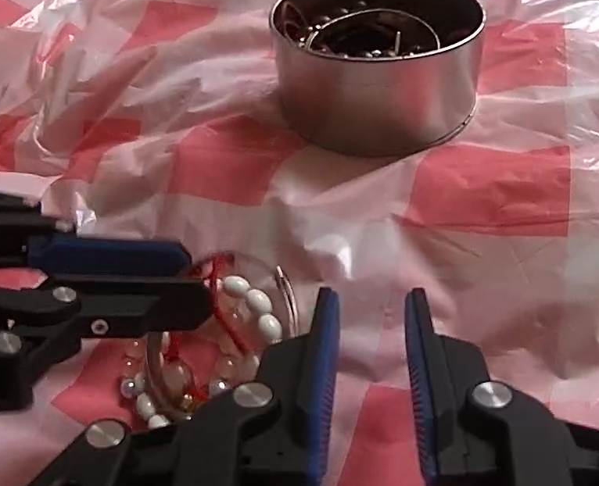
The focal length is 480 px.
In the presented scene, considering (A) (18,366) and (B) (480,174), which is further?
(B) (480,174)

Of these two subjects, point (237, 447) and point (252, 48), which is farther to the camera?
point (252, 48)

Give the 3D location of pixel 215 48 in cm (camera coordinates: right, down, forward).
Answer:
(-5.2, -11.2, 26.4)

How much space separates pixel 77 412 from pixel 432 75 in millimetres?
191

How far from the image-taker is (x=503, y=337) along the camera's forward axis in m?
0.133

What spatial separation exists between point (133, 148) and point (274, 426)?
0.200 metres

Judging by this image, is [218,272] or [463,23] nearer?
[218,272]

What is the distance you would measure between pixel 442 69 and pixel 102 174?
0.174 m

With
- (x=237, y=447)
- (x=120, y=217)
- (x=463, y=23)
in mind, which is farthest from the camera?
(x=120, y=217)

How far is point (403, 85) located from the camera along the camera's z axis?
0.174 m

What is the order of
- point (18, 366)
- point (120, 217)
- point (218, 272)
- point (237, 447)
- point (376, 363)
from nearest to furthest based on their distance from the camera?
point (237, 447)
point (18, 366)
point (376, 363)
point (218, 272)
point (120, 217)

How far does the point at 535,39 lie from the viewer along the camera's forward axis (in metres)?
0.214

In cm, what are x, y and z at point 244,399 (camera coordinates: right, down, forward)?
(-1.0, 2.8, 8.3)

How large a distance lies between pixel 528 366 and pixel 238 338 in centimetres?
9.3

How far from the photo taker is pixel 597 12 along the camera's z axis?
0.211 m

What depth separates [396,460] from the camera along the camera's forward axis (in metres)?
0.127

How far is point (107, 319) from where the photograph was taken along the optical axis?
0.130 metres

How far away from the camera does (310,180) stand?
0.184 meters

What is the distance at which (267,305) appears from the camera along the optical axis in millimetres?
165

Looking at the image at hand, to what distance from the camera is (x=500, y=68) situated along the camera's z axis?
21.4 cm

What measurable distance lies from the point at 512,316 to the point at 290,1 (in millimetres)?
175

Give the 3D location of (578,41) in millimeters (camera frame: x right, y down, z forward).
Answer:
(143, -103, 202)

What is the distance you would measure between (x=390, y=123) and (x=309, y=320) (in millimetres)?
88
